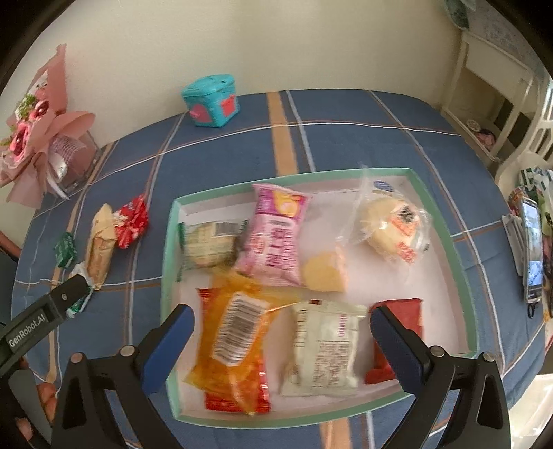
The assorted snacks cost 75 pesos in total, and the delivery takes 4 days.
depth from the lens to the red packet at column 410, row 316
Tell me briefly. Close to 0.147 m.
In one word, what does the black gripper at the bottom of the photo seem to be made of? Plastic
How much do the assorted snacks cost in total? The assorted snacks cost 75 pesos in total.
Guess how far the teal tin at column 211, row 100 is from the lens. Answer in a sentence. The depth is 0.275 m.
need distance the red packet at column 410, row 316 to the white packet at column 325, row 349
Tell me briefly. 0.077 m or so.
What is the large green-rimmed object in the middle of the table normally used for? Holding or carrying items
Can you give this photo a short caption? Gripper above a tray of packaged snacks
